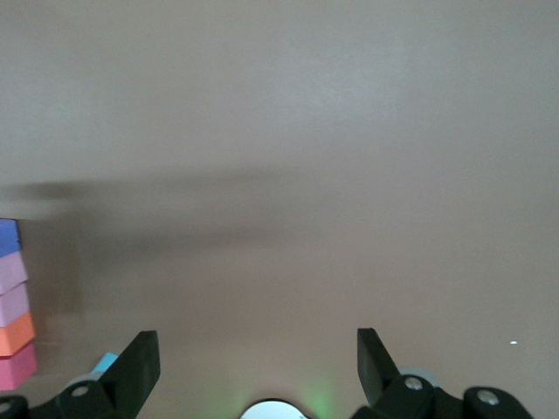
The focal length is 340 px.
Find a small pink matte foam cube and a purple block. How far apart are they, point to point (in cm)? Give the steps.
Small pink matte foam cube: pixel (18, 367), depth ≈ 63.9 cm
Purple block: pixel (12, 268), depth ≈ 61.3 cm
Gap in the image plane ≈ 19.3 cm
Depth gap = 63.9 − 61.3 = 2.6 cm
Total distance = √(gap in the image plane² + depth gap²) = √(19.3² + 2.6²) = 19.5 cm
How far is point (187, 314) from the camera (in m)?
0.67
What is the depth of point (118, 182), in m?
0.60
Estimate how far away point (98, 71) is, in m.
0.55
